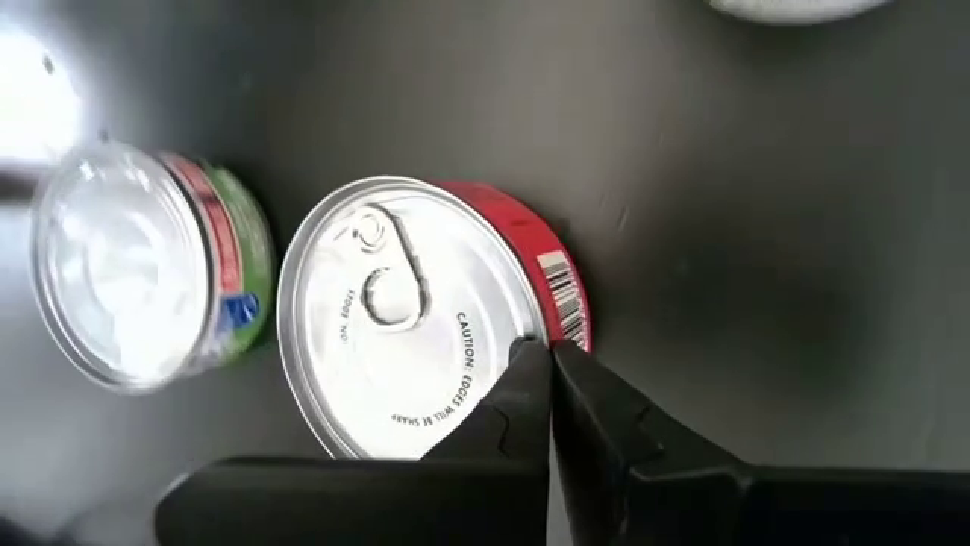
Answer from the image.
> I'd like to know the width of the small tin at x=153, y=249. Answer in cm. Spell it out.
Nine centimetres
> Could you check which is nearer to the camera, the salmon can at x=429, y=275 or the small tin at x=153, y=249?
The salmon can
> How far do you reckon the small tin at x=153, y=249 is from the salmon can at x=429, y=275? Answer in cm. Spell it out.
Ten centimetres
